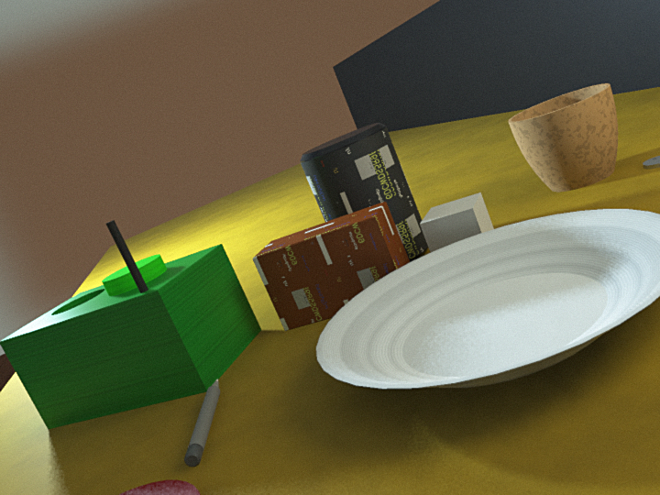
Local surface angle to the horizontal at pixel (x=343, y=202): 90°
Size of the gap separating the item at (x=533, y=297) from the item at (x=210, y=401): 8 cm
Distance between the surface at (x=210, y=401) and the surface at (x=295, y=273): 11 cm
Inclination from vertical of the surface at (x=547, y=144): 8°
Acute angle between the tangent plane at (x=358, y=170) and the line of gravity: 0°
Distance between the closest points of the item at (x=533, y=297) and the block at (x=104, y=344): 10 cm
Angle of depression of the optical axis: 12°
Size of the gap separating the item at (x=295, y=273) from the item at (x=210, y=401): 7 cm
